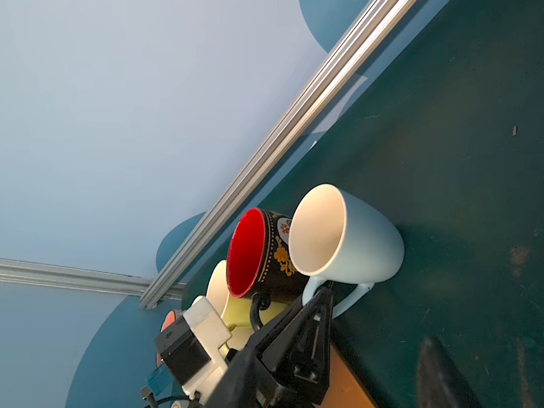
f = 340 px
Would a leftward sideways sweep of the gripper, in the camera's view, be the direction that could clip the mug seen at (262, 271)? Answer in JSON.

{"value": "yes"}

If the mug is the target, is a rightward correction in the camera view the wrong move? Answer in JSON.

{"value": "yes"}

